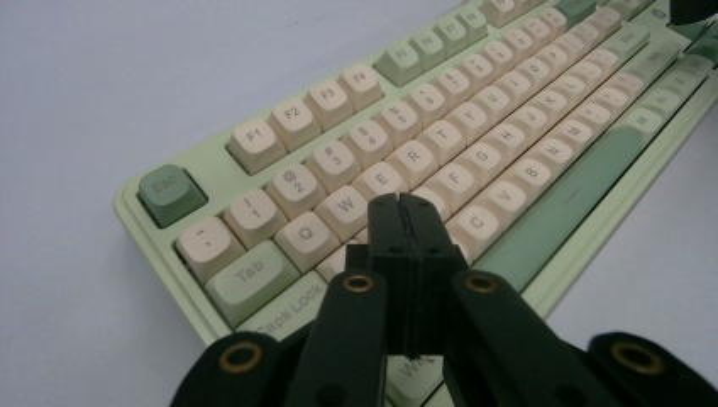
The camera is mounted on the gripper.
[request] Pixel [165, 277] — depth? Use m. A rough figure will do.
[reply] 0.12 m
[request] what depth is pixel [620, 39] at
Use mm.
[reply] 215 mm
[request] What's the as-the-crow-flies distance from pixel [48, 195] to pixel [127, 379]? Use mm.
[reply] 100 mm
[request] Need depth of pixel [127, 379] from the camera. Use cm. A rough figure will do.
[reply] 13 cm
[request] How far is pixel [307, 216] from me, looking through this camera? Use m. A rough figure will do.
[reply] 0.14 m
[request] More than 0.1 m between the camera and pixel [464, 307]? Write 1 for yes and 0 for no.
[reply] 0
